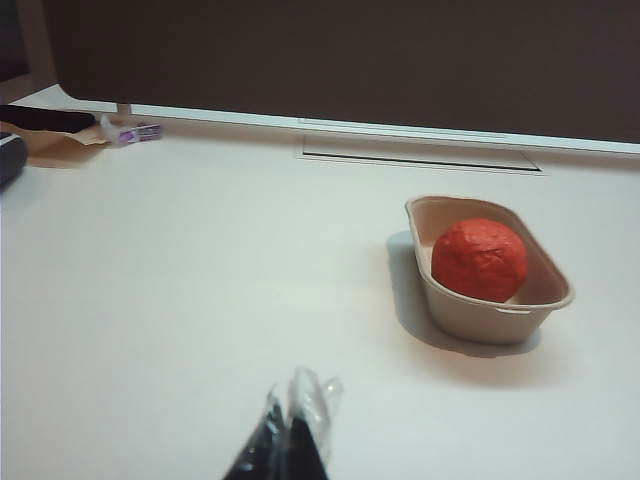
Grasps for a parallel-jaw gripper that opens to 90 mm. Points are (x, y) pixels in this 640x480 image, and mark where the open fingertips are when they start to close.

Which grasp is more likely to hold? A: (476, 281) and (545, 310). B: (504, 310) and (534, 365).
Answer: B

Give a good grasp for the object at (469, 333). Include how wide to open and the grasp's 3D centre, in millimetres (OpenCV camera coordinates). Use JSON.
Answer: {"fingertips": [[505, 281], [576, 309]], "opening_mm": 57, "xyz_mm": [177, 45, 383]}

